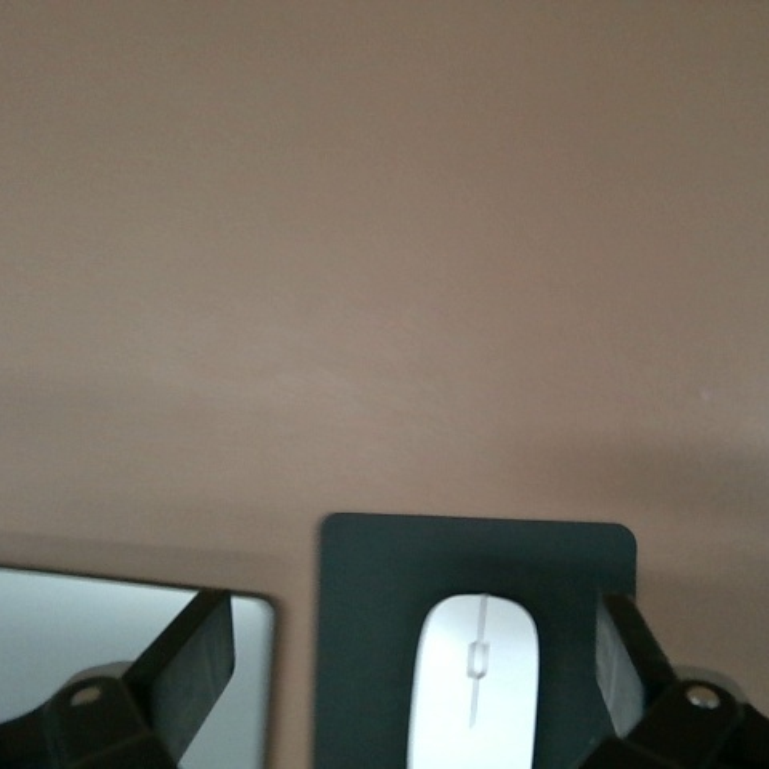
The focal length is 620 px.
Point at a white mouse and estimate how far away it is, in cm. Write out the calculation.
Pixel: (475, 673)
Edges: (413, 679), (537, 686)
Apparent span = sqrt((537 - 413)**2 + (686 - 679)**2) = 124 px
Actual span ~ 5.9 cm
Distance from the camera = focal length * actual span / apparent span = 620 * 5.9 / 124 = 29.5 cm
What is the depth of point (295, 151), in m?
0.339
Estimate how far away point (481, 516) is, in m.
0.318
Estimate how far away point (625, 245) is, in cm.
31.8
